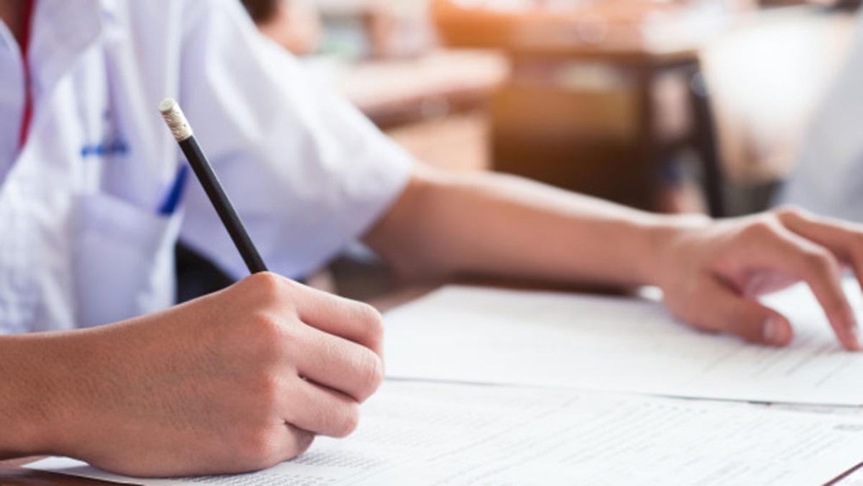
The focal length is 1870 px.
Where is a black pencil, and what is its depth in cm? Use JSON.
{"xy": [211, 185], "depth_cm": 81.4}
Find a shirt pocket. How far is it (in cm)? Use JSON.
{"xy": [121, 260], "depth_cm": 103.7}
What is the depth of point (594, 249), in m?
1.039
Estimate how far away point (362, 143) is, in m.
1.119
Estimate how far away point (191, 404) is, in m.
0.781
